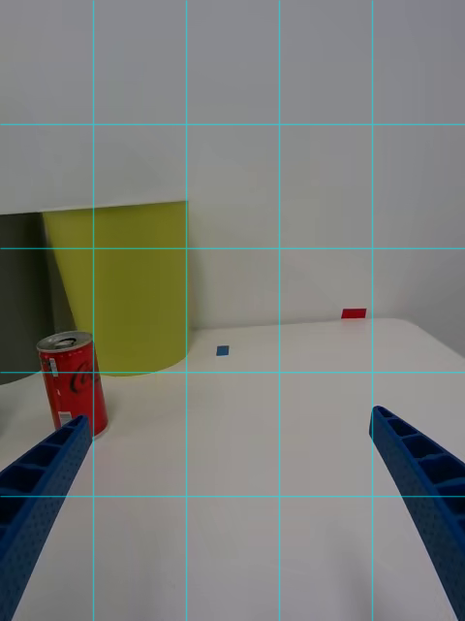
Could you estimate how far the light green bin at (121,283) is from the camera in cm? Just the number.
48.2
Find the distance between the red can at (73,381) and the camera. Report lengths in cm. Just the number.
36.2
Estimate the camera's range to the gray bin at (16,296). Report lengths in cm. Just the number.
51.0
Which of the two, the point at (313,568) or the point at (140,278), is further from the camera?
point at (140,278)
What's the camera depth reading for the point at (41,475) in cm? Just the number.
11.7
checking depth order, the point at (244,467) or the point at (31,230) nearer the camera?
point at (244,467)
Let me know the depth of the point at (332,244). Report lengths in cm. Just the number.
65.4
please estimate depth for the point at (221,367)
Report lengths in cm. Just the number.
54.1
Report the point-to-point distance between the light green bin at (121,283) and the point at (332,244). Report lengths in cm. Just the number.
36.7
